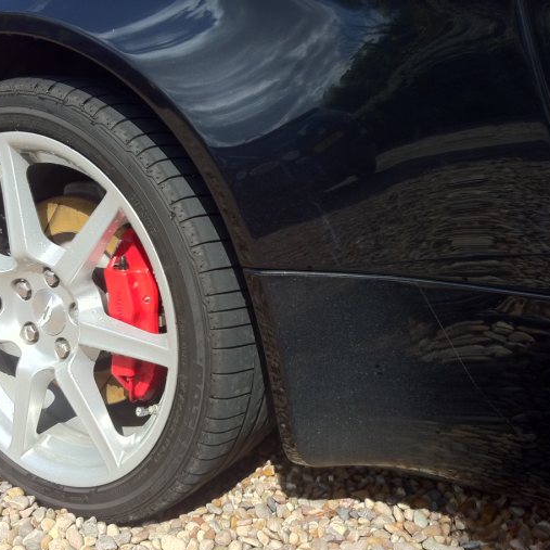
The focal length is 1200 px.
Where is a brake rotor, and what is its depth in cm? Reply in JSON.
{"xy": [62, 232], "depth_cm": 196.7}
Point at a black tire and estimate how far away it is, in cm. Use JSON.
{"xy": [182, 254], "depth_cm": 161.6}
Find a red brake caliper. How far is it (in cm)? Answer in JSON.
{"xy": [135, 311], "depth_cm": 177.8}
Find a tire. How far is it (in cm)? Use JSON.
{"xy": [39, 312], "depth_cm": 184.2}
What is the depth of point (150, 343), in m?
1.70
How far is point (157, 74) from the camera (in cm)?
154.1
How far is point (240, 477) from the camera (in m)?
1.93
